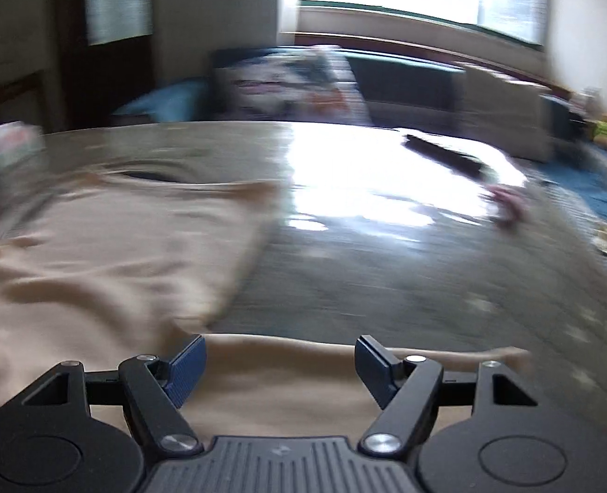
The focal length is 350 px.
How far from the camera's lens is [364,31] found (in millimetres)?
2092

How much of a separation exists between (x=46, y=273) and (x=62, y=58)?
2.528m

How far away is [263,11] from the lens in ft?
5.336

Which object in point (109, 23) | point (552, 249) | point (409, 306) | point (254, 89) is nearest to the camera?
point (409, 306)

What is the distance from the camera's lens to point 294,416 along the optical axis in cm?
16.9

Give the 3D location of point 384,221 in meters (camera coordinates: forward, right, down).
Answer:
(0.333, 0.079, -0.025)

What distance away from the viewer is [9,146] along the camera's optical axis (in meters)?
0.431

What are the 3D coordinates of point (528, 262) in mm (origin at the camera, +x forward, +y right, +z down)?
(293, 225, 14)

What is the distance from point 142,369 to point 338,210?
283 mm

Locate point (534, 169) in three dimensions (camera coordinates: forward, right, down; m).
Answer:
(1.431, 1.160, -0.392)

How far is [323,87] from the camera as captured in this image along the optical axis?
1462mm

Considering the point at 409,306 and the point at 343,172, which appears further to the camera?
the point at 343,172

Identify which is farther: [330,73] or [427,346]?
[330,73]

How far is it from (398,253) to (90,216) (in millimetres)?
313

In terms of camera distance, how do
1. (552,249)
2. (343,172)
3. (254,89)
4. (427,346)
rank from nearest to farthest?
(427,346) < (552,249) < (343,172) < (254,89)

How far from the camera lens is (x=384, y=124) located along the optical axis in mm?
1690

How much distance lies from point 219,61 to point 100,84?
1.010m

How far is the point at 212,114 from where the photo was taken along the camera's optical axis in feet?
5.149

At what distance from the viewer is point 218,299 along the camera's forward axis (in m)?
0.233

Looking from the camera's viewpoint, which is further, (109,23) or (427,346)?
(109,23)

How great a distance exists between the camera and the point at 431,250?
0.981 feet

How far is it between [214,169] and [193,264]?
0.190 meters

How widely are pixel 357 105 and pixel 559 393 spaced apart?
1.508 metres
